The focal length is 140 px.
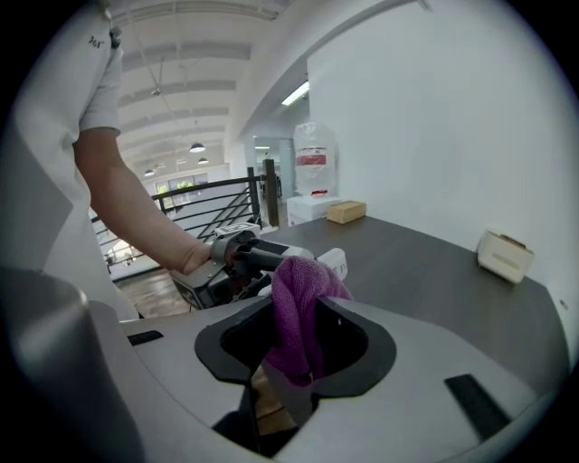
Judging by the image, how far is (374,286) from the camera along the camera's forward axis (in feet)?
0.969

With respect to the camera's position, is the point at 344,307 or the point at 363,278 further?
the point at 363,278

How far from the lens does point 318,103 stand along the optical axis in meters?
0.812

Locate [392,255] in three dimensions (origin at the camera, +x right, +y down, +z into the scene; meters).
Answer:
(0.330, 0.089, 0.402)

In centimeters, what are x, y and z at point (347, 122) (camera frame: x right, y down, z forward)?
(33.0, -66.5, 69.0)

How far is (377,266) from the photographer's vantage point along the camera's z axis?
14.26 inches

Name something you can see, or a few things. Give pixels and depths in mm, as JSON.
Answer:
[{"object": "bunched purple cloth", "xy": [298, 294], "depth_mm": 100}]

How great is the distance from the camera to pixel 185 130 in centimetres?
347.5

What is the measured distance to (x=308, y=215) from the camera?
794 mm

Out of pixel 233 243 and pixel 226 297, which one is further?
pixel 233 243

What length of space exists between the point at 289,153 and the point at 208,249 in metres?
4.825

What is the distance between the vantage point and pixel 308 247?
0.493 meters

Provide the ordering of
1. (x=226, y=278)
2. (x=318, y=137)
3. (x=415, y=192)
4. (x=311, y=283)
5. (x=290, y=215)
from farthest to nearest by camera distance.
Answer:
(x=290, y=215) → (x=318, y=137) → (x=415, y=192) → (x=226, y=278) → (x=311, y=283)

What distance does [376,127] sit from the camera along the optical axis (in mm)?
564

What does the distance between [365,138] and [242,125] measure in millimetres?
3166

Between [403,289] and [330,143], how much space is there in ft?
2.682

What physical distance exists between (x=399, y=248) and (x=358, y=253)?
0.571ft

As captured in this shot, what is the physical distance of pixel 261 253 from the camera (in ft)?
0.535
